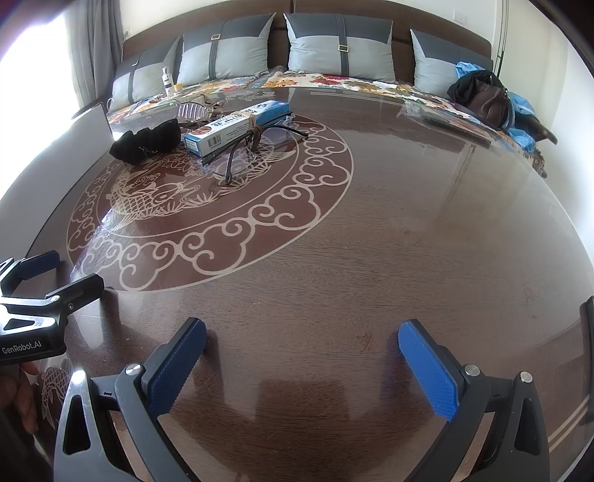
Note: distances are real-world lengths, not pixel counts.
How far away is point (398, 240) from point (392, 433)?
0.12 metres

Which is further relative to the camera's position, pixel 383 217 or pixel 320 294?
pixel 383 217

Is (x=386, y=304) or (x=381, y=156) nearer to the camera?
(x=386, y=304)

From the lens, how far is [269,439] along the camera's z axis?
0.263 ft

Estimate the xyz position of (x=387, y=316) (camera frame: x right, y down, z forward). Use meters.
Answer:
(0.048, 0.035, 0.118)

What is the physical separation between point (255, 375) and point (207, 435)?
1.68 inches

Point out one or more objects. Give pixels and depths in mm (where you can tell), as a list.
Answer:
- pouch [147, 142]: 215 mm
- box [238, 124]: 227 mm
- glasses [253, 152]

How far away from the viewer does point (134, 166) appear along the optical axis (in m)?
0.23

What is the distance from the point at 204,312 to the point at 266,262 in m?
0.05

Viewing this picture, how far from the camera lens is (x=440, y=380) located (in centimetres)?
6.4

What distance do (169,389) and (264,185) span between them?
6.44 inches

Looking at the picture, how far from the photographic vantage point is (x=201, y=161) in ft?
0.71

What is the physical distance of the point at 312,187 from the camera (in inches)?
7.24

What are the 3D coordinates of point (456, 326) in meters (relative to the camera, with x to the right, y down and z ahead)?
(0.096, 0.044, 0.111)

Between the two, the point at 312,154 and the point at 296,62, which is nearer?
the point at 312,154

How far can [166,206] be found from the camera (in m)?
0.17

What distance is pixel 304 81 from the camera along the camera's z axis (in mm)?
745

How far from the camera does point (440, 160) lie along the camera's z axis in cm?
22.7
